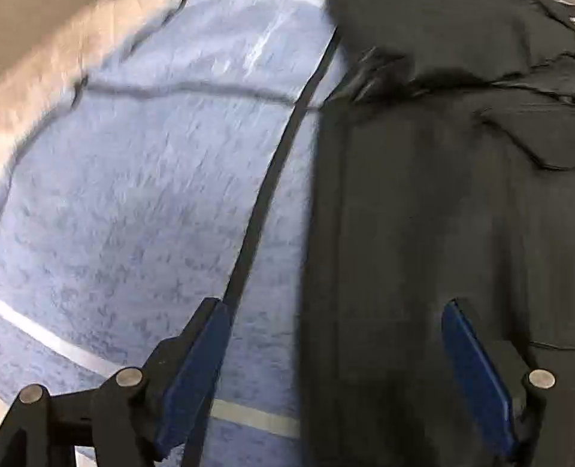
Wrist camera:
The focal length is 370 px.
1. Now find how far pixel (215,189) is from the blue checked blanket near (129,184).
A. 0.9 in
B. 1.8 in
B.
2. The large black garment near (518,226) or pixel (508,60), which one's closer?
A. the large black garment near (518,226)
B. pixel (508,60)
A.
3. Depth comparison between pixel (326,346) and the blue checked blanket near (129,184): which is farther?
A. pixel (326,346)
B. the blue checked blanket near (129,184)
B.
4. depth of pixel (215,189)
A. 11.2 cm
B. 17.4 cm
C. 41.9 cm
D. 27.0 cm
B.
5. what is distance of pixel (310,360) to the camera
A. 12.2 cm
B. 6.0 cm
A.
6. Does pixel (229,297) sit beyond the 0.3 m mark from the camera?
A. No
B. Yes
A.
